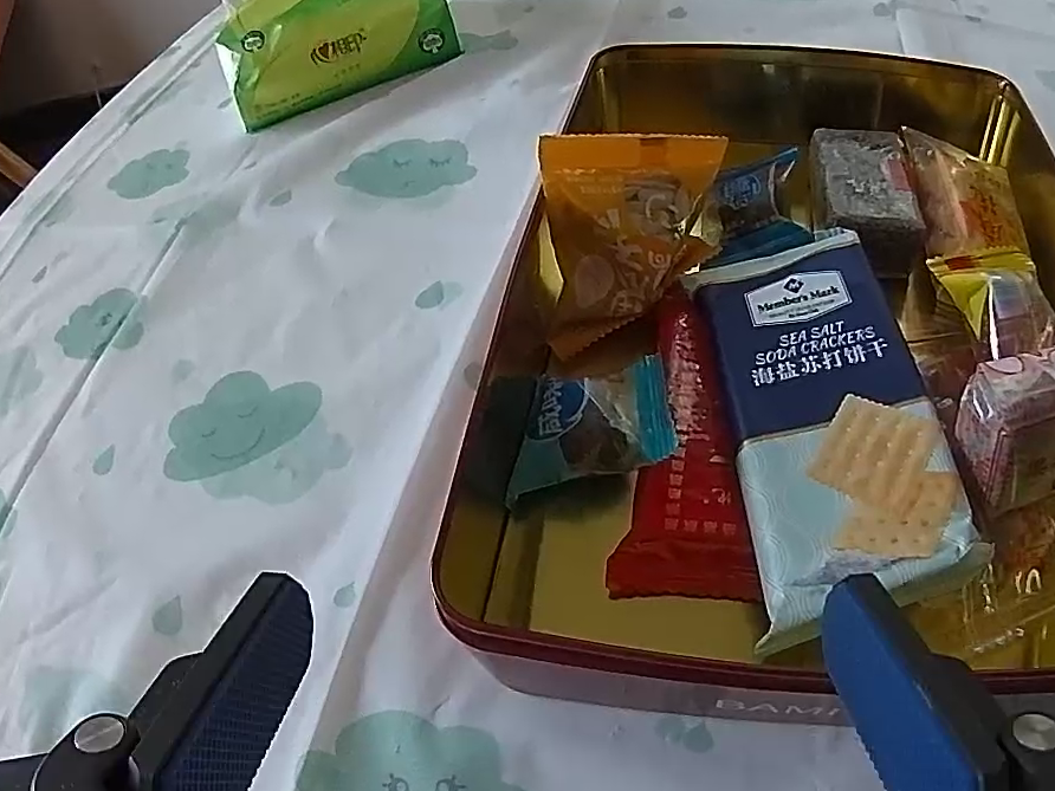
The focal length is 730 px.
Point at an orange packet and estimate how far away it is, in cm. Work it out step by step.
Pixel: (627, 202)
Edge pixels: (632, 135), (637, 317)
Apparent span = √((637 - 632)² + (317 - 135)²) = 182 px
True span ≈ 5.9 cm
Distance = focal length · true span / apparent span = 730 · 5.9 / 182 = 23.7 cm
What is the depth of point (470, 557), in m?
0.177
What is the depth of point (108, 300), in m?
0.311
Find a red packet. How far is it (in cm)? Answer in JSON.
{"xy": [686, 544], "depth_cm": 18.5}
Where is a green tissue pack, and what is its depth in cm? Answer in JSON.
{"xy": [337, 21], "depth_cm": 35.4}
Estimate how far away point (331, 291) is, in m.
0.285
